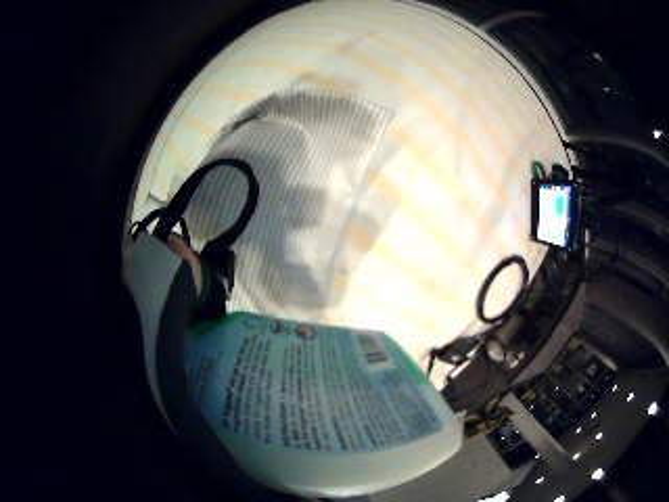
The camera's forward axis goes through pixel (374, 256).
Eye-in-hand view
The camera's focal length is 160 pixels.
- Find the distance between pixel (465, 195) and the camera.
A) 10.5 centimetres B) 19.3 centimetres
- B
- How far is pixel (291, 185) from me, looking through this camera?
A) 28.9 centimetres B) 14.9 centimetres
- B
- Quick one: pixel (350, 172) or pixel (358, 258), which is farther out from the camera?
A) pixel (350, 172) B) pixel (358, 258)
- B
